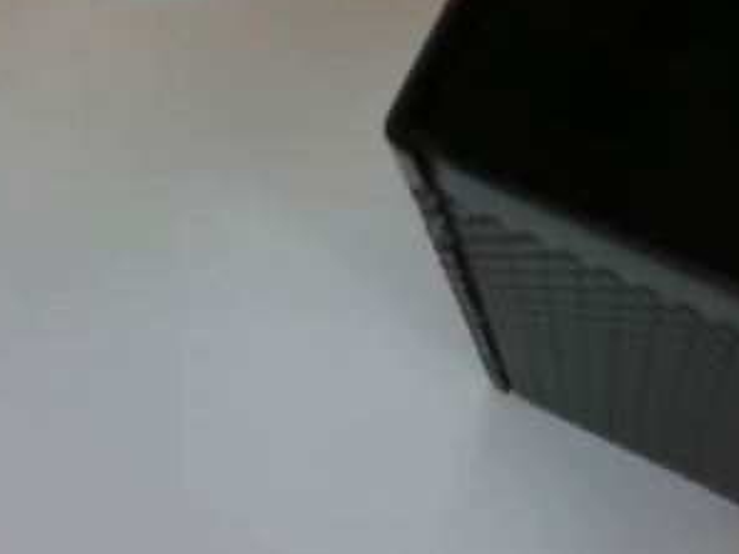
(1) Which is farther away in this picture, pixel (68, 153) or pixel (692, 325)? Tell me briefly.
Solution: Pixel (68, 153) is deeper.
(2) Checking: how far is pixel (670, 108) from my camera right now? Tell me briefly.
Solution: Roughly 0.218 m.
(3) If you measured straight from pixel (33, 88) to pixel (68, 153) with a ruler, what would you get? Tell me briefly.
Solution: I get 0.013 m.
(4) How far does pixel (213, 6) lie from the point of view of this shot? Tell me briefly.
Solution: The depth is 0.235 m.
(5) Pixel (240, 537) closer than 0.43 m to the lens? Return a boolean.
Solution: true
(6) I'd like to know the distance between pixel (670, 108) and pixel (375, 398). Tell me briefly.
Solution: Approximately 0.060 m.
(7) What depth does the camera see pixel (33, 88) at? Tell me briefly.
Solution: Around 0.236 m.
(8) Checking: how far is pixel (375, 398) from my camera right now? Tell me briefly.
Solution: Roughly 0.215 m from the viewpoint.
